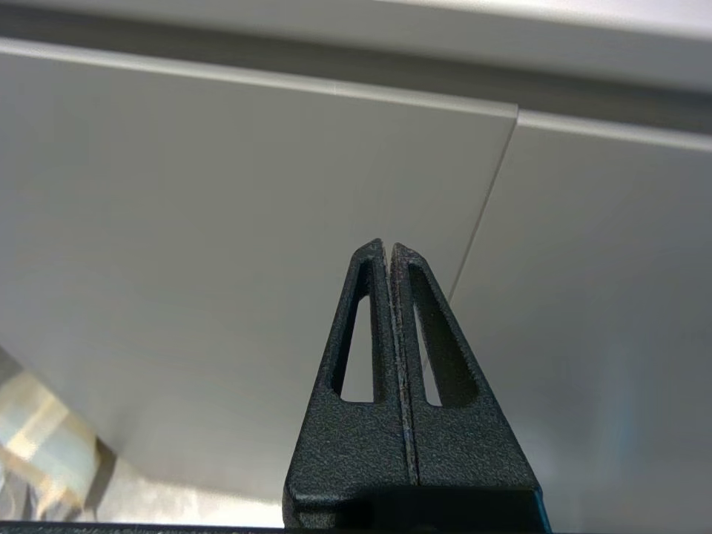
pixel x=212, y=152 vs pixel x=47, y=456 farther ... pixel x=47, y=456
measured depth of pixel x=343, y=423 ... 3.1 inches
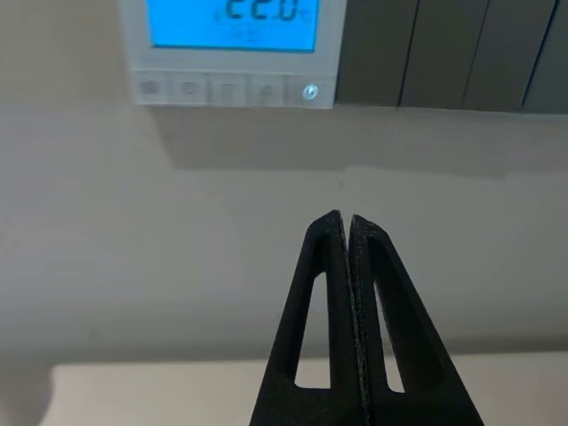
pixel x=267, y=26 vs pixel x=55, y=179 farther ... pixel x=55, y=179
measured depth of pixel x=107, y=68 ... 8.9 inches
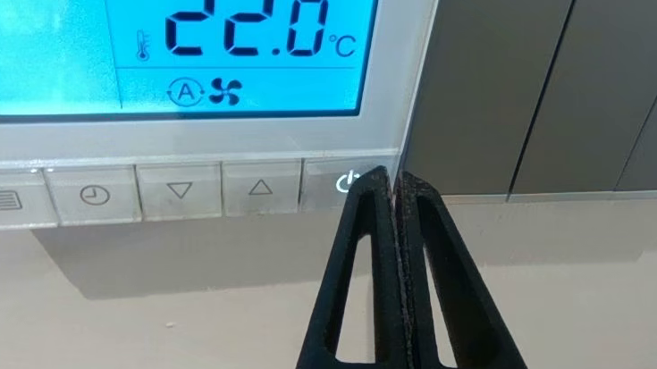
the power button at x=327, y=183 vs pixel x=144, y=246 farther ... pixel x=144, y=246
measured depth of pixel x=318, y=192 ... 4.7 inches
